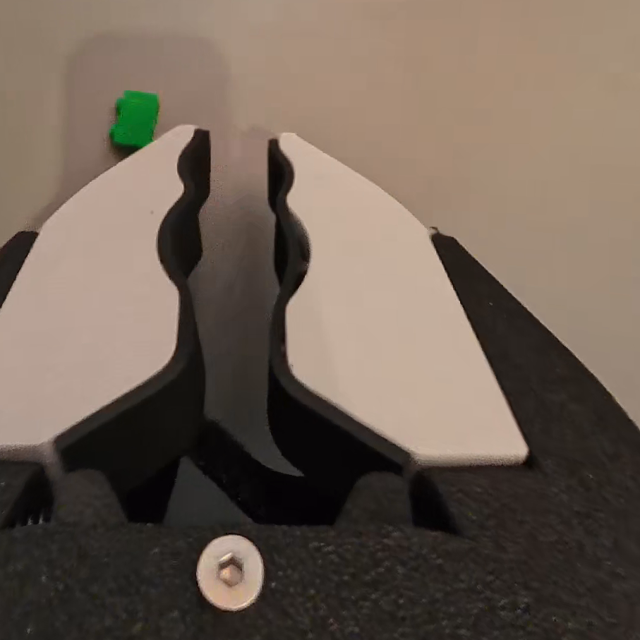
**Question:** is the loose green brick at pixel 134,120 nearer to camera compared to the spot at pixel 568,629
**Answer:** no

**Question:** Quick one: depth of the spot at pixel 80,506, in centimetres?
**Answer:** The spot at pixel 80,506 appears at a camera distance of 6.0 centimetres.

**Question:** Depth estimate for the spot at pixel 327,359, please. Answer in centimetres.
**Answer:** The distance between the lens and the spot at pixel 327,359 is 7.8 centimetres.

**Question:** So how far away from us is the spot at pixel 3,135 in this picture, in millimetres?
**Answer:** In this image, the depth of the spot at pixel 3,135 is roughly 142 millimetres.

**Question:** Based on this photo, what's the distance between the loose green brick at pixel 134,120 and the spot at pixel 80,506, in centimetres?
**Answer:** Taking depth into account, the loose green brick at pixel 134,120 and the spot at pixel 80,506 are 11.4 centimetres apart.

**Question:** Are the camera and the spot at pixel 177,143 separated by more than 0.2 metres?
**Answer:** no

